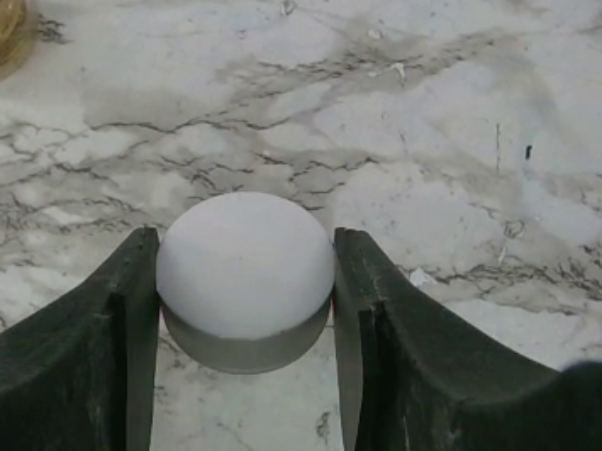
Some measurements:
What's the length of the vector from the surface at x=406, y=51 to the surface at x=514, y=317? 11.9 cm
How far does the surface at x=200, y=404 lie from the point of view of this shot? 25.7 cm
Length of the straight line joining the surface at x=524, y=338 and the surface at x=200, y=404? 12.4 cm
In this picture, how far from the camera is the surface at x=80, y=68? 29.2 cm
